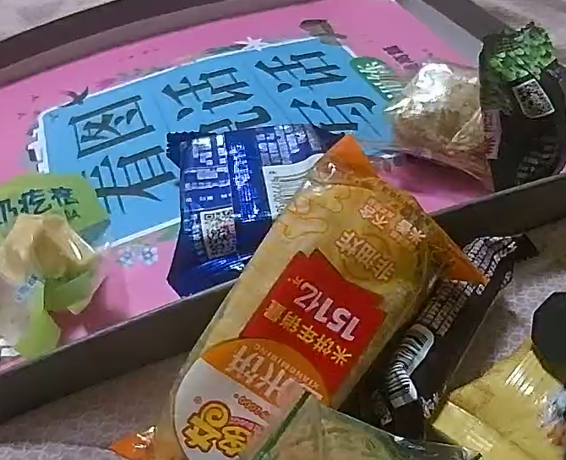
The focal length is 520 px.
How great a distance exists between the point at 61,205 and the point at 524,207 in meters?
0.17

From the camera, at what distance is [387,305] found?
0.12 meters

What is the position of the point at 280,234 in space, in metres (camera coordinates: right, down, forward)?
(-0.001, 0.001, 0.117)

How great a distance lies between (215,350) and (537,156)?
0.13 meters

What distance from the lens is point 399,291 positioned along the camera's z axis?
0.12 m

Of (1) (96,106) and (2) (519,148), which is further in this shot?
(1) (96,106)

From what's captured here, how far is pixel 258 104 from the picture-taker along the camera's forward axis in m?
0.24

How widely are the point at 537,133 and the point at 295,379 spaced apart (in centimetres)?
12.2

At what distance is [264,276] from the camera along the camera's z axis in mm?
114

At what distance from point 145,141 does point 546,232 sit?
17.5 centimetres

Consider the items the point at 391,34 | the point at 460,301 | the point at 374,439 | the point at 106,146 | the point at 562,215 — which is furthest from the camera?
the point at 391,34

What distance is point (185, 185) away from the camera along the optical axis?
0.17 m

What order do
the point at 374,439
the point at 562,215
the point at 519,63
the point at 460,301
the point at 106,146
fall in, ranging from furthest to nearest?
the point at 106,146 → the point at 562,215 → the point at 519,63 → the point at 460,301 → the point at 374,439

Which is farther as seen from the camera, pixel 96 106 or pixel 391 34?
pixel 391 34

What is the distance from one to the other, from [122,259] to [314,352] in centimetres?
9.5

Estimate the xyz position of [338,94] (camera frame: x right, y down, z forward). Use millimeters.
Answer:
(25, -67, 251)

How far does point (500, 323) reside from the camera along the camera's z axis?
0.16 m

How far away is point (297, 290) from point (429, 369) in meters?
0.04

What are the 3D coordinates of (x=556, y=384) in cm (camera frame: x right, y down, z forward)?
(7.2, 3.8, 12.0)

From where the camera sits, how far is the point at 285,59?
0.28 m

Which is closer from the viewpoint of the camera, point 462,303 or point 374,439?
point 374,439

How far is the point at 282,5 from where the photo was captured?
0.32 meters

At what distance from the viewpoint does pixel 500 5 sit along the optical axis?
307 mm
